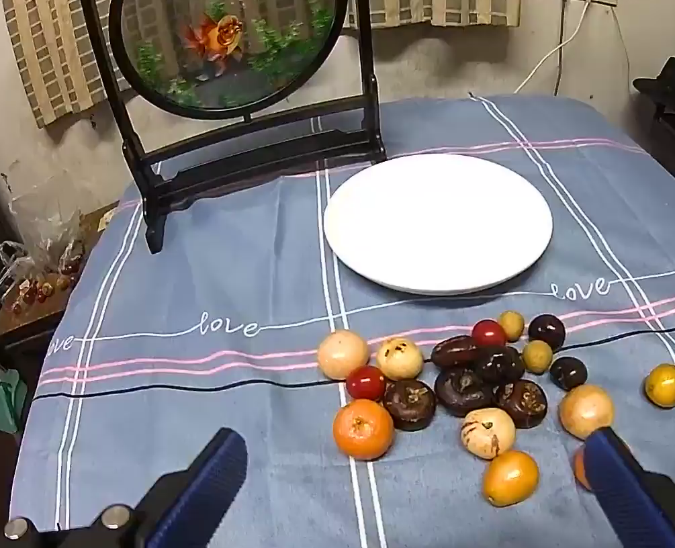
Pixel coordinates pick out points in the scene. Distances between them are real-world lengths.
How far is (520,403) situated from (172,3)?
1.888 feet

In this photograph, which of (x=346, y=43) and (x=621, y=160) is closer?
(x=621, y=160)

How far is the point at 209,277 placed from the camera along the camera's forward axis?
47.5 cm

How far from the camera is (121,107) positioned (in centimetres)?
47.6

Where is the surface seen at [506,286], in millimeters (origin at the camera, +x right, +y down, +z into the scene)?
(171, 11, 397)

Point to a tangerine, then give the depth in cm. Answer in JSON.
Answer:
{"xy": [364, 430], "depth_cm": 28.3}

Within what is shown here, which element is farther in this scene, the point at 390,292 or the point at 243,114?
the point at 243,114

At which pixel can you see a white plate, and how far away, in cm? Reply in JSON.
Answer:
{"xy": [438, 222], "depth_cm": 47.7}

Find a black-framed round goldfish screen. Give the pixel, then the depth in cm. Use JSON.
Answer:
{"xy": [230, 14], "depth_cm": 43.1}

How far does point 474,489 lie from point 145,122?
1308mm

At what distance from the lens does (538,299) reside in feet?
1.234

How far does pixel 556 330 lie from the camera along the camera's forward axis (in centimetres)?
32.2

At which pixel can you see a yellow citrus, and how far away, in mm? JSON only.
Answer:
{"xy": [666, 385], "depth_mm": 252}

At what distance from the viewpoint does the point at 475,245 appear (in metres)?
0.439

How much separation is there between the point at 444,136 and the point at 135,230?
1.637 feet

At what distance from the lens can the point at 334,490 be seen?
0.922 ft

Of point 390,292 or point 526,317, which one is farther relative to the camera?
point 390,292

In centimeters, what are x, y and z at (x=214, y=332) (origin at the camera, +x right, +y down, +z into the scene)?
(-12.7, 5.7, 40.6)

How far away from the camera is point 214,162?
1.875 feet

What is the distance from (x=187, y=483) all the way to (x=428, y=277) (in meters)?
0.360

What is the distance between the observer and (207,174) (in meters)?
0.577
